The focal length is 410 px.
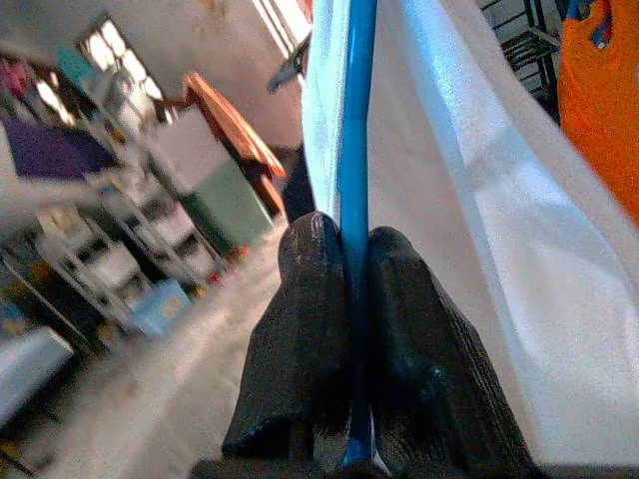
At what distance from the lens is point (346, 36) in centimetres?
9.6

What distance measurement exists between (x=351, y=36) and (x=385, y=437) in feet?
0.278

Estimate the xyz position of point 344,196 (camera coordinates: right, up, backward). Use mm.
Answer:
(6, 9, -87)

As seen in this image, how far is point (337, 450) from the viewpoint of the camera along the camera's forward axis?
0.065 m

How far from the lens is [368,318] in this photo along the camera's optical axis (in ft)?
0.242

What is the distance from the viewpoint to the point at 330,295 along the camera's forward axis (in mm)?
67

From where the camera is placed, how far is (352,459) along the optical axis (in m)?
0.072

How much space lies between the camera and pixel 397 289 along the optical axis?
2.67 inches

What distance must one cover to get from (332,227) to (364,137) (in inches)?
0.88

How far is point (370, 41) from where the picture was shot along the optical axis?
3.74 inches

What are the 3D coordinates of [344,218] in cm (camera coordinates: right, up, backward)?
(0.6, 0.4, -8.5)

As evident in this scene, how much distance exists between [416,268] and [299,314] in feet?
0.077

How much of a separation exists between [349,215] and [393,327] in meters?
0.030

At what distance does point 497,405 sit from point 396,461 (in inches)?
0.74

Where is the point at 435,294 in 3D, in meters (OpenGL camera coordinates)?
(0.020, -0.010, -0.068)

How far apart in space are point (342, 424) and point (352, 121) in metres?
0.063

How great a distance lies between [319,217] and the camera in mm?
89

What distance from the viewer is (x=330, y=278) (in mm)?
70
